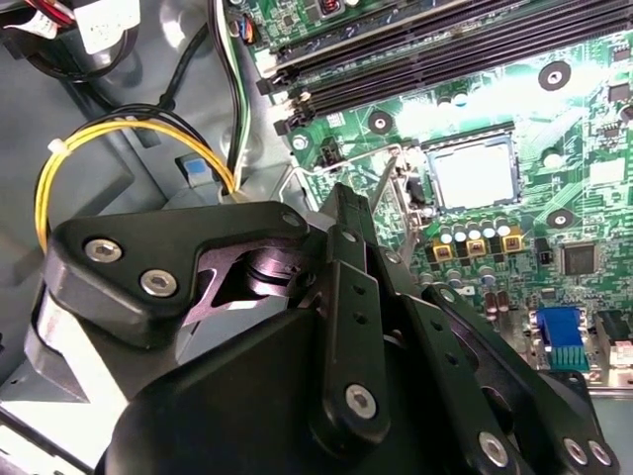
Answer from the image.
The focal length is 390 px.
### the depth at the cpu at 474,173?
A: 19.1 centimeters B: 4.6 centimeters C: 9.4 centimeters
A

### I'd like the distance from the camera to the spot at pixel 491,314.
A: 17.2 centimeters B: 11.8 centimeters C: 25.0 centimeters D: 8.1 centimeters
C

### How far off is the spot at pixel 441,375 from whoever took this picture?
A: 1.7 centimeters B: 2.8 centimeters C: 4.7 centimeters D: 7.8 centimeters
D

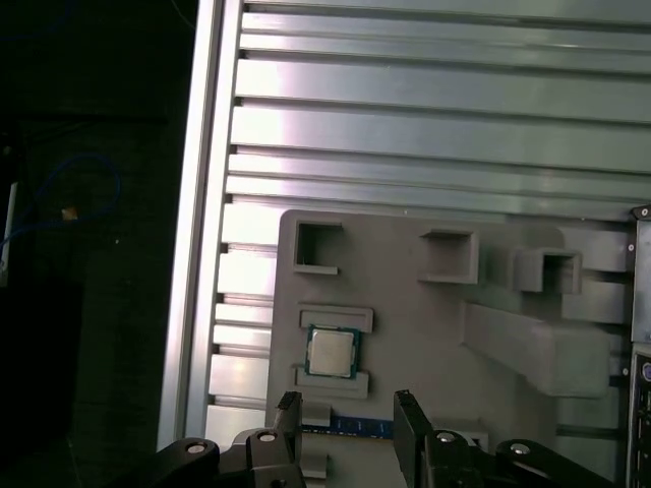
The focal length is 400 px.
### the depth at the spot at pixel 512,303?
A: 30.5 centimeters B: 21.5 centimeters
A

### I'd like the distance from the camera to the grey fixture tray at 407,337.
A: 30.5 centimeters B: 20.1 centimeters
A

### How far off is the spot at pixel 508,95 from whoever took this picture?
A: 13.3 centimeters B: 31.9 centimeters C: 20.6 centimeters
B

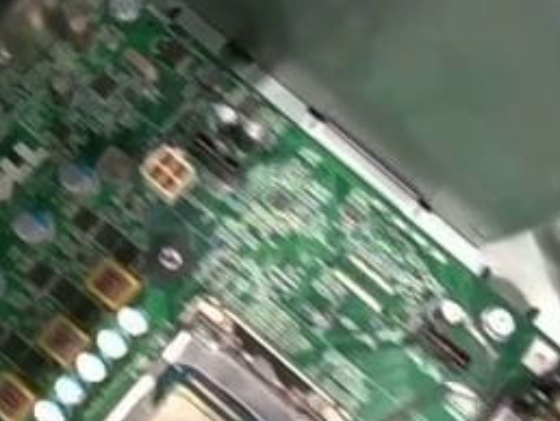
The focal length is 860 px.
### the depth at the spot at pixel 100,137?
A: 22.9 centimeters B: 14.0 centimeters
A

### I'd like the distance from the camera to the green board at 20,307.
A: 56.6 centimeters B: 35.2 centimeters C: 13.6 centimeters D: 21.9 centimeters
D

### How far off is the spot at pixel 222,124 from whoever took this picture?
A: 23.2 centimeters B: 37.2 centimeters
A

